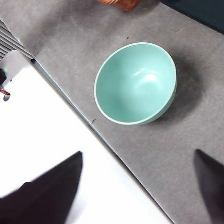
distance gripper fingertips→the bowl seen at (136, 83)?
approx 9.7 inches
